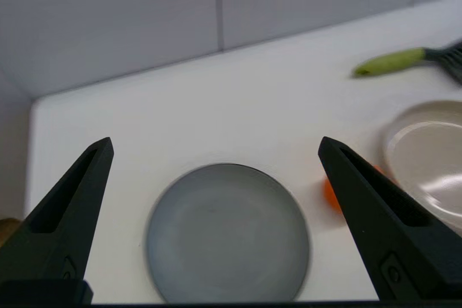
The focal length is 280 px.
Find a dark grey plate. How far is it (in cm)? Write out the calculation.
Location: (228, 243)
Edge pixels: (147, 234), (307, 232)
Size in the image = √((307 - 147)² + (234 - 232)²) = 160 px
Real size ≈ 22.1 cm
Distance from the camera = focal length × real size / size in the image = 280 × 22.1 / 160 = 38.7 cm
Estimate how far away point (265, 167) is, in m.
0.444
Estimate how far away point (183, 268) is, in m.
0.381
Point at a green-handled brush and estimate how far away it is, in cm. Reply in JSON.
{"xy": [450, 57], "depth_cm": 47.5}
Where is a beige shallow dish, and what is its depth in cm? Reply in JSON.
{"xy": [426, 146], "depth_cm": 42.6}
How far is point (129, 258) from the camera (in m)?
0.400
